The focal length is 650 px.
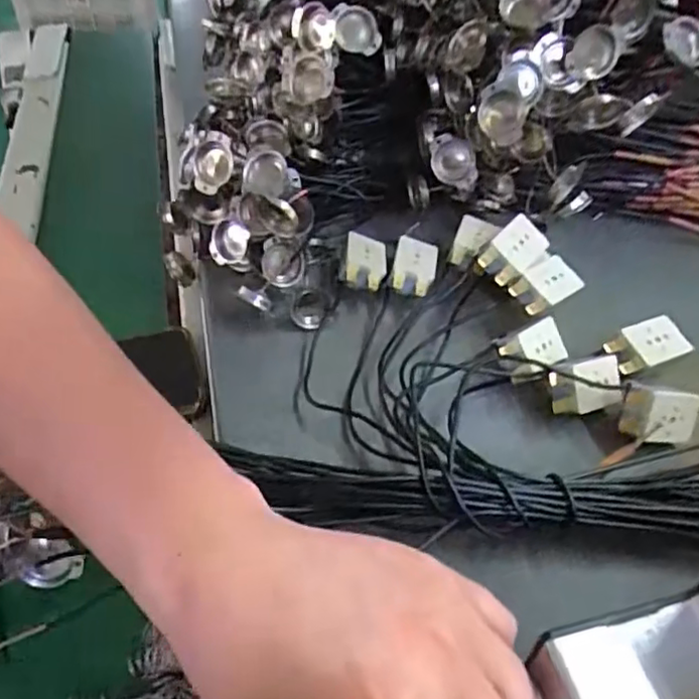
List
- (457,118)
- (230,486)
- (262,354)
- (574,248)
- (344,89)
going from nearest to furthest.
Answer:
(230,486), (262,354), (344,89), (457,118), (574,248)

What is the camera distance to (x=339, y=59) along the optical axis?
441 mm

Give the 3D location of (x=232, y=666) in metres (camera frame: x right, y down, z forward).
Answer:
(-0.035, 0.095, 0.194)

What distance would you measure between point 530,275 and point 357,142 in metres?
0.18

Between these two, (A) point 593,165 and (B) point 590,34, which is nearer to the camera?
(B) point 590,34

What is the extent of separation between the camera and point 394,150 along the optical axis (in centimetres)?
51.1

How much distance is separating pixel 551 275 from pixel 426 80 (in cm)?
20.1

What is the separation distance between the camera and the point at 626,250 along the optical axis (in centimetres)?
53.7

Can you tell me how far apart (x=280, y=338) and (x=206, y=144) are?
0.13 m

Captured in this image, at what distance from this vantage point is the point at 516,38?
45.2 centimetres

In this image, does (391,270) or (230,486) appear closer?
(230,486)

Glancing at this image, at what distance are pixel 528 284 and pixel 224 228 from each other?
195 mm

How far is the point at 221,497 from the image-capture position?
0.743 ft

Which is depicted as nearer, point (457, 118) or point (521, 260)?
point (521, 260)

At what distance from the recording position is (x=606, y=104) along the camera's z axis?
40.0cm

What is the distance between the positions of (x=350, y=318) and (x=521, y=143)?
16.7 centimetres

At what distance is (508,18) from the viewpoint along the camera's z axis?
42.7 centimetres

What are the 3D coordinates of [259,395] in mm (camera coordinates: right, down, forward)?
(-52, 27, 375)

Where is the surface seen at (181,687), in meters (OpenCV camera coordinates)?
(-0.073, 0.147, 0.281)

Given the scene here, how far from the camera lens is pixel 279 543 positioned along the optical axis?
0.22 metres

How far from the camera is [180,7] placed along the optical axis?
1.04 m

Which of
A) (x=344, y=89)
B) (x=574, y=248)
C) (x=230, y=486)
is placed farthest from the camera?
(x=574, y=248)

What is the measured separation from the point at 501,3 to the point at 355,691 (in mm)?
409
